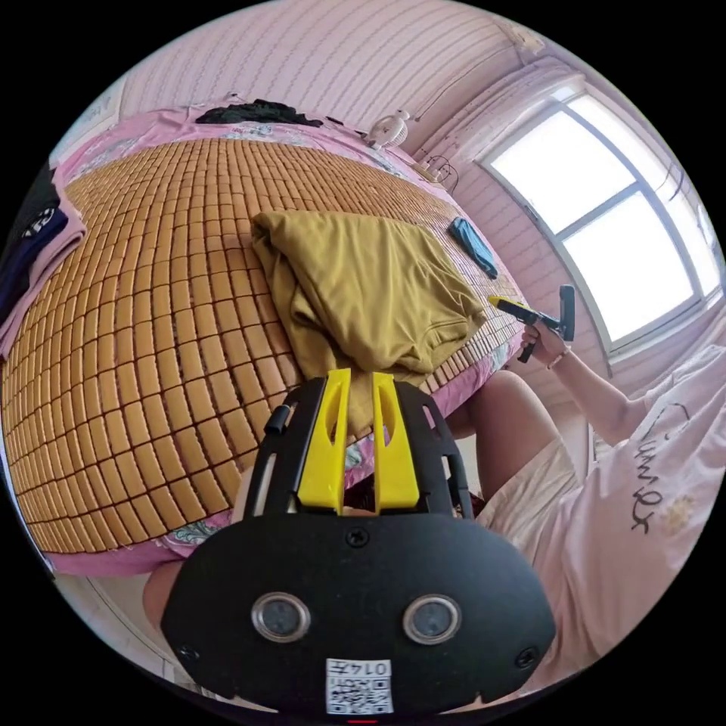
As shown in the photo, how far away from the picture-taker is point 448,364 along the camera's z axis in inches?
16.78

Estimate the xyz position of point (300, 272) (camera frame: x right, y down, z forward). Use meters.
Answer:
(-0.087, -0.131, 0.261)

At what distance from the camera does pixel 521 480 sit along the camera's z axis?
1.087ft

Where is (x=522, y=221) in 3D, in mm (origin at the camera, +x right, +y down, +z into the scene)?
(1439, -1363, 1348)

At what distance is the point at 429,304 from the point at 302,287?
0.244m

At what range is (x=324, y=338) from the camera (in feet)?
0.900

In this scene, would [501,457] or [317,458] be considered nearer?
[317,458]

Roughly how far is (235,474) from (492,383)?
0.637m

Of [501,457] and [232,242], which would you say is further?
[501,457]

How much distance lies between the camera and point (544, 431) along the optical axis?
0.394 meters

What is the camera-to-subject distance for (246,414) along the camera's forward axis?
214 mm

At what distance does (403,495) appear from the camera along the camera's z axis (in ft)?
0.203

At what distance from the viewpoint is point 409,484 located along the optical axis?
0.065 metres

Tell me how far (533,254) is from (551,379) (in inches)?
47.37

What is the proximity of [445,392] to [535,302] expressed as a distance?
1906mm

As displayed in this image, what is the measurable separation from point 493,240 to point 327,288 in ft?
7.121

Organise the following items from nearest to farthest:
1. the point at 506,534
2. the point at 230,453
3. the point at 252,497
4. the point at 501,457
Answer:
the point at 252,497 → the point at 230,453 → the point at 506,534 → the point at 501,457

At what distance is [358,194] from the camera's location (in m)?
0.532

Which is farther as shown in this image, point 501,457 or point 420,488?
point 501,457

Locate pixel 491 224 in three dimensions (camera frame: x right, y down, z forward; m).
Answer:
(1.216, -1.399, 1.552)

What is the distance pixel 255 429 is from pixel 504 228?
2372 millimetres

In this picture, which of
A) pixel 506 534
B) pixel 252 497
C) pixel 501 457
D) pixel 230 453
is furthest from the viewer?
pixel 501 457

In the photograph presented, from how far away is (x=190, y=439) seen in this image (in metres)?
0.174
